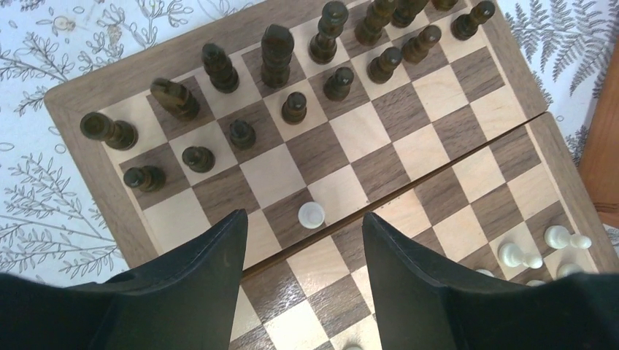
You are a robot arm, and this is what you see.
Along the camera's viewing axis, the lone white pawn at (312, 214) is 18.7 centimetres out.
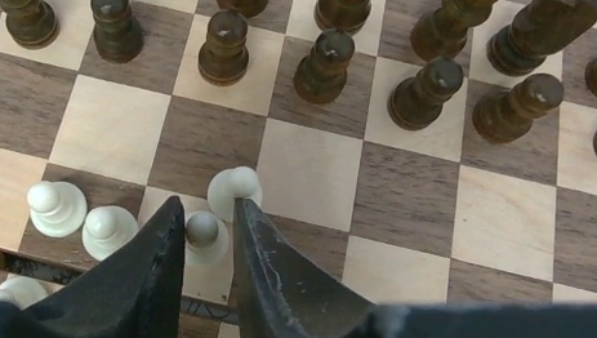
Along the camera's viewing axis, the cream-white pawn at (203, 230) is 15.1 centimetres out.
